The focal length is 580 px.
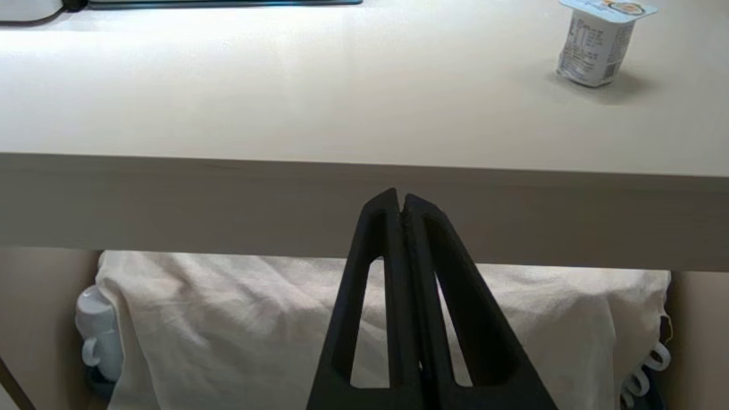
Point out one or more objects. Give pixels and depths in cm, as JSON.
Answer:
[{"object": "white cloth", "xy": [224, 355], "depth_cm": 74.8}]

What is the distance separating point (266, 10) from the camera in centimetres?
63.0

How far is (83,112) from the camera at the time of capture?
0.47m

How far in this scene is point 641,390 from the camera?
2.500ft

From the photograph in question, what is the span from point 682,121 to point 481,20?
238 mm

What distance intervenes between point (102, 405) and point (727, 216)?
0.78 metres

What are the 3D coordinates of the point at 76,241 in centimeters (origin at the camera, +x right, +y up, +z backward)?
(-24.1, -3.1, -47.9)

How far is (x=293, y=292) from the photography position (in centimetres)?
74.3

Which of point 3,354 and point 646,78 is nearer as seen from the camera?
point 646,78

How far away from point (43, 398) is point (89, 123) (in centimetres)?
42.5

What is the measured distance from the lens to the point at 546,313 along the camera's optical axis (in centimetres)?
70.0

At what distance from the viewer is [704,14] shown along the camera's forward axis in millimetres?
641

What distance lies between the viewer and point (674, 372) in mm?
757

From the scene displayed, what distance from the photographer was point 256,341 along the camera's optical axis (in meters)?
0.74

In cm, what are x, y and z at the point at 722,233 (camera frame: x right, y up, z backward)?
(27.4, -2.2, -44.8)

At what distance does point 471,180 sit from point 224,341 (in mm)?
456

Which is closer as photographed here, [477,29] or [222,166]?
[222,166]

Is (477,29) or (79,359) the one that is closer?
(477,29)
